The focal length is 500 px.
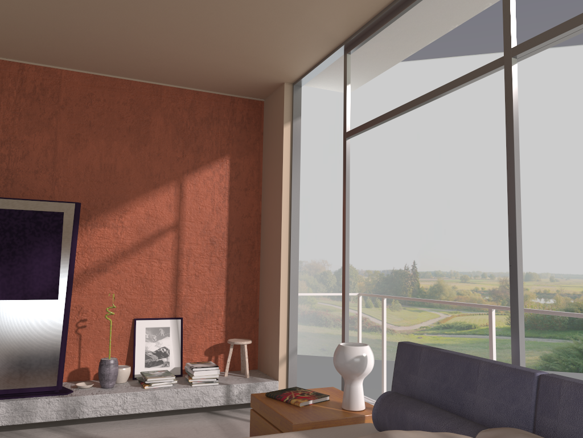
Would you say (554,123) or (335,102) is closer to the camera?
(554,123)

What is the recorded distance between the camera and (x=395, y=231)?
836 inches

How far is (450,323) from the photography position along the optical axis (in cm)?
2029

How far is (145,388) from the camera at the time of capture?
4328 millimetres

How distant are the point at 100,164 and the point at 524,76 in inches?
787

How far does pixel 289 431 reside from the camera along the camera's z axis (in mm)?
2483

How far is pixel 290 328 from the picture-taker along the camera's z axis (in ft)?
15.7

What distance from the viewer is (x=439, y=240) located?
20.7 m

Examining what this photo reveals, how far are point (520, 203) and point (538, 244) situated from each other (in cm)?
1928

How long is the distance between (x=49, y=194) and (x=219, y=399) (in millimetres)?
2411

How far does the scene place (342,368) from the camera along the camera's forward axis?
8.81 ft

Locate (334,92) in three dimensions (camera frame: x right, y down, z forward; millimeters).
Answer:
(1926, -5677, 22625)

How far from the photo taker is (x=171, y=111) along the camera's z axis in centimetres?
512

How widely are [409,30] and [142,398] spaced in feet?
12.1

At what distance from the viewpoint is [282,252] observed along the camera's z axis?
486cm

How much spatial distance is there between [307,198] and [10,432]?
18.9m

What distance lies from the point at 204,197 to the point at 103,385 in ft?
6.54

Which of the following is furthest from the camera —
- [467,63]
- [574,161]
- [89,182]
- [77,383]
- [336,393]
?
[467,63]

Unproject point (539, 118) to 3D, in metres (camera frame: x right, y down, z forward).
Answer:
(9.90, -4.01, 20.16)

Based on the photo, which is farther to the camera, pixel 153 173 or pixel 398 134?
pixel 398 134

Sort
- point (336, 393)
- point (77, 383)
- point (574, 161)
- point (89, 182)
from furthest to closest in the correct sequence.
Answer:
point (574, 161) > point (89, 182) > point (77, 383) > point (336, 393)

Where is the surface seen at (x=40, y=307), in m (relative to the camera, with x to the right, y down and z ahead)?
(-2.04, 0.72, 4.11)

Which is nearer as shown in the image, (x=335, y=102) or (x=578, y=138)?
(x=578, y=138)
